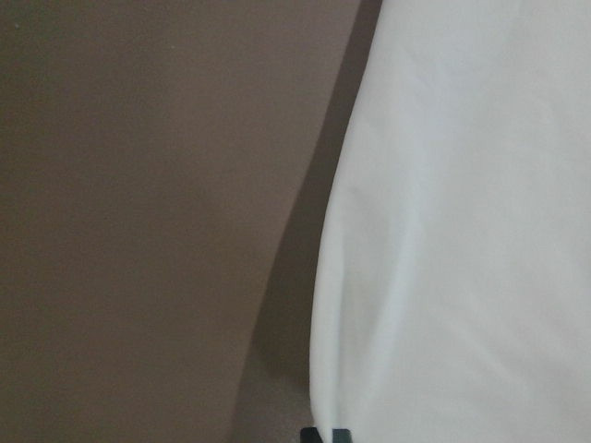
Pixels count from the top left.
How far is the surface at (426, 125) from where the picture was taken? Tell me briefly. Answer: 19.1 centimetres.
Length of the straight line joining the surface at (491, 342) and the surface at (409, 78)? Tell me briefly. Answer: Roughly 12.4 centimetres.
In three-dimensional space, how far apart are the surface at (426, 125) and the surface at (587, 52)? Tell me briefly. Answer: 8.4 centimetres
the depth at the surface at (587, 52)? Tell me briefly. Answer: 19.6 centimetres, roughly.
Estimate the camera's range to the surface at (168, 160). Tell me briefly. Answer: Estimated at 18.0 centimetres.
